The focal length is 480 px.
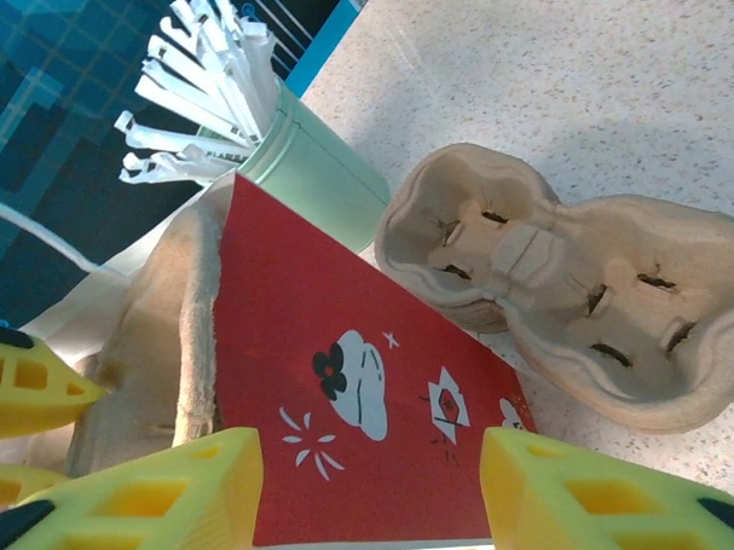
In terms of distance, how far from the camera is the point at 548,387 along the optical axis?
0.322 m

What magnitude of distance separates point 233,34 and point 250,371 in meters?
0.258

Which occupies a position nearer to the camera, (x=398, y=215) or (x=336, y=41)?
(x=398, y=215)

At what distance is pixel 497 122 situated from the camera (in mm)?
427

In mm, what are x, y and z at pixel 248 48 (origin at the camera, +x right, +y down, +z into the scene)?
(-77, -146, 303)

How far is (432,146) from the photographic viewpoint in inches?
18.17

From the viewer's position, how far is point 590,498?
0.233 ft

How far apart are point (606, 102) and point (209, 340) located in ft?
1.249

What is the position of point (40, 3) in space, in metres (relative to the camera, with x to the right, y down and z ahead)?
(-0.340, -0.283, 0.485)

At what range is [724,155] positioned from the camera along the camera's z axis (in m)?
0.312

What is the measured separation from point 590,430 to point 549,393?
0.110ft

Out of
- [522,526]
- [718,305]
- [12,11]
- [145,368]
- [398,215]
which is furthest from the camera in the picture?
[12,11]

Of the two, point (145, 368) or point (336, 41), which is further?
point (336, 41)

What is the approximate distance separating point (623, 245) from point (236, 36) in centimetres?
26.2

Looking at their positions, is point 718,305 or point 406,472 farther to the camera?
point 718,305

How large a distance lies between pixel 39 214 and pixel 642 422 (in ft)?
2.146

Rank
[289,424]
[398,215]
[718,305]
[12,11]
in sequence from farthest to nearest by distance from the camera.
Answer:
1. [12,11]
2. [398,215]
3. [718,305]
4. [289,424]

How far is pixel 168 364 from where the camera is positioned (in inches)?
7.07

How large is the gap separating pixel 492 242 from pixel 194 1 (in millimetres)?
285

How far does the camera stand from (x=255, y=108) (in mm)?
328

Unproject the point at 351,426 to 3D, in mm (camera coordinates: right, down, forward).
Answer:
(-5, 44, 137)

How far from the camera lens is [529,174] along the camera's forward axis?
27.9 cm

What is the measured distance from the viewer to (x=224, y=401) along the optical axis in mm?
106
